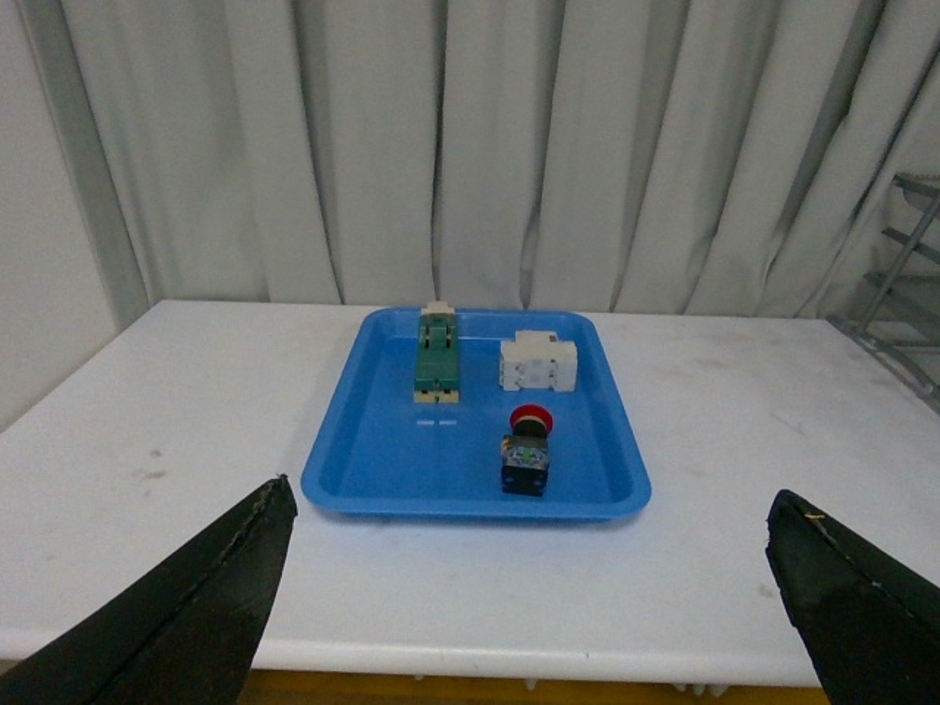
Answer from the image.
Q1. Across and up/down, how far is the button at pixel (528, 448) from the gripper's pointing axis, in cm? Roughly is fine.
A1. 4 centimetres right; 23 centimetres down

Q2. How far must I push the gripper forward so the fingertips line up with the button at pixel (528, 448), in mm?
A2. about 295 millimetres

